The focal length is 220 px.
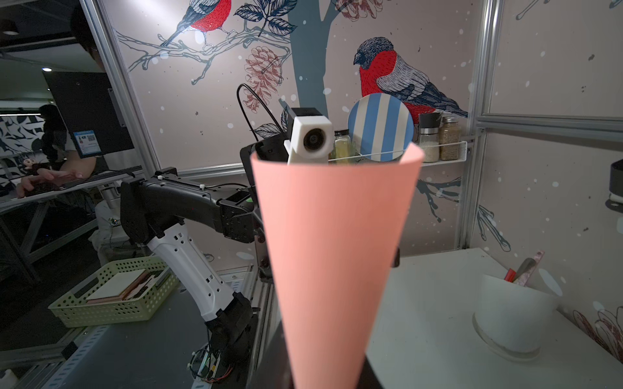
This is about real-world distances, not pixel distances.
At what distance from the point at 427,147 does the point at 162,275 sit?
2.928ft

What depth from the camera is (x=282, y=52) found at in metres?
0.62

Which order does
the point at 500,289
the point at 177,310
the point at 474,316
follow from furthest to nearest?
the point at 177,310 → the point at 474,316 → the point at 500,289

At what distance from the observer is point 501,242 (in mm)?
689

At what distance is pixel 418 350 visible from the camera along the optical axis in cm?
48.9

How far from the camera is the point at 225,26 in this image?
0.59 m

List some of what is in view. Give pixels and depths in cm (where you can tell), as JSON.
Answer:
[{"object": "single white pot", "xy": [511, 316], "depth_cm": 42.0}, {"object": "paper", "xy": [336, 252]}]

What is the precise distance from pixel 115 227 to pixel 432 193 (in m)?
1.52

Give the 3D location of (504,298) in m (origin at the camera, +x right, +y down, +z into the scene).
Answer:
(0.369, 0.190, 0.419)

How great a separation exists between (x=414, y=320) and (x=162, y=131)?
86.2cm

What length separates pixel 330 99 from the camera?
2.190 feet

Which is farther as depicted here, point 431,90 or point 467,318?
point 431,90

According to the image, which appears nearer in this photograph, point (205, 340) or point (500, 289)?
point (500, 289)

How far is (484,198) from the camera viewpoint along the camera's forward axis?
28.83 inches

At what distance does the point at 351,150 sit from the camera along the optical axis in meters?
0.62

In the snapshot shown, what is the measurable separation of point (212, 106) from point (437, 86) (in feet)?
2.24

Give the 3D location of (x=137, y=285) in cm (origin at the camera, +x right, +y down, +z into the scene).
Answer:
(-59.7, 29.5, 74.3)

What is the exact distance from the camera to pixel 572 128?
17.41 inches
